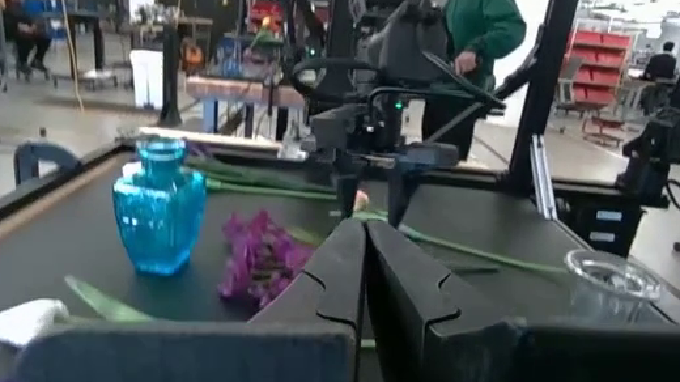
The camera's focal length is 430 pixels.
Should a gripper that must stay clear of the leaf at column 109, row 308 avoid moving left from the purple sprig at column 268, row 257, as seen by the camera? yes
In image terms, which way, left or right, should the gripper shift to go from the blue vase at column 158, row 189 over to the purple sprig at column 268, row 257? right
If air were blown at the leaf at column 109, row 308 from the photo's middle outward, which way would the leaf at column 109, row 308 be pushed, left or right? left
